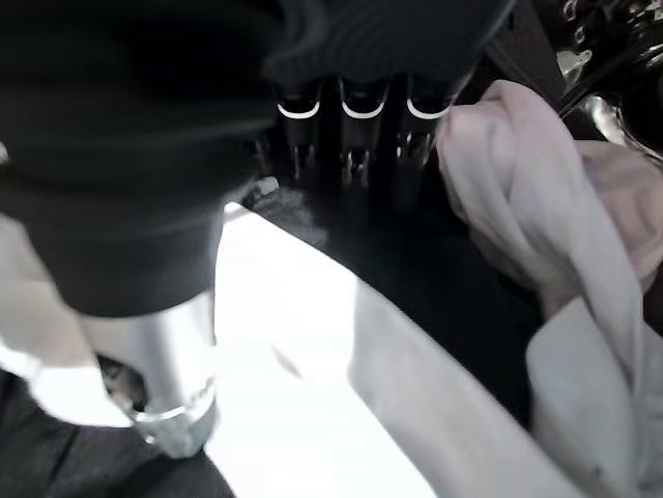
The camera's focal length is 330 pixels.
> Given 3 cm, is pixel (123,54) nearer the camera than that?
No
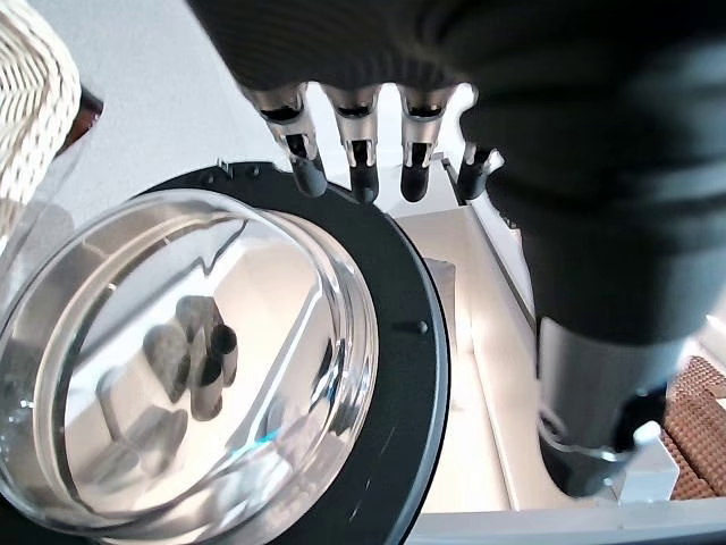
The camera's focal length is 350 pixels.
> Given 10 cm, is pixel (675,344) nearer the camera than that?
Yes
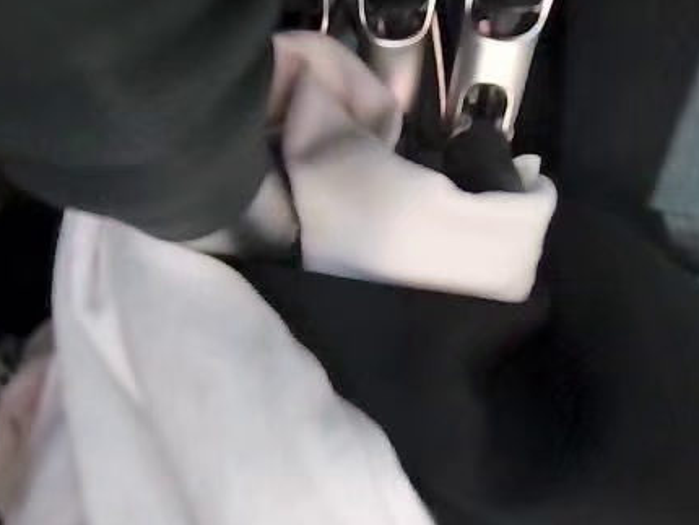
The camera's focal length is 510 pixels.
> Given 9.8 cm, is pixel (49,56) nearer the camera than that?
Yes
